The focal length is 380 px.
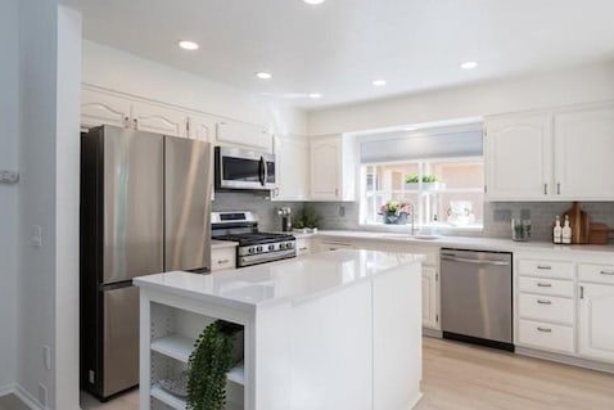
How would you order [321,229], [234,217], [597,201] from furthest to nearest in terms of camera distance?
[321,229]
[234,217]
[597,201]

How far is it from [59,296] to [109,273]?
29 centimetres

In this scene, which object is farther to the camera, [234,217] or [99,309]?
[234,217]

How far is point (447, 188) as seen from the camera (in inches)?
171

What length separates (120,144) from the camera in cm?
261

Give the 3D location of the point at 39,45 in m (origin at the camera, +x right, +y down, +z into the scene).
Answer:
(-1.70, -1.02, 2.55)

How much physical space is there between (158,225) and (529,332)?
3135 millimetres

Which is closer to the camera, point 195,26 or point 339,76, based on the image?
point 195,26

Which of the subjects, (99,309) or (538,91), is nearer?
(99,309)

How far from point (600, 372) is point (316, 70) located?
342 centimetres

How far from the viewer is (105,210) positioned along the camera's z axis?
2.55 meters

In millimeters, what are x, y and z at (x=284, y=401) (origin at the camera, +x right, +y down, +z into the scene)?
(-77, 712, 1395)

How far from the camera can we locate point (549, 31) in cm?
248

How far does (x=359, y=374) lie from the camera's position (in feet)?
6.02

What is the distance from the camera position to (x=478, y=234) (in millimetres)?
4004

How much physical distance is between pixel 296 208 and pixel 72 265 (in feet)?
10.3

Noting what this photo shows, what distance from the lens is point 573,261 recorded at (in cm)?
292

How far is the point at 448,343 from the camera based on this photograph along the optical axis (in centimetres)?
351

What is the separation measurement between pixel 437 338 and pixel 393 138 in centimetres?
238

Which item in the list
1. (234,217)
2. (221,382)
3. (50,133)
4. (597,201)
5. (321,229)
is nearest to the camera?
(221,382)

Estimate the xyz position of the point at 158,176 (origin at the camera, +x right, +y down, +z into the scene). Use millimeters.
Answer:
(-1060, -205, 2826)

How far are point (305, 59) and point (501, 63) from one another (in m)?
1.67

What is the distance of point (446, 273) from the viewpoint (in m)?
3.56
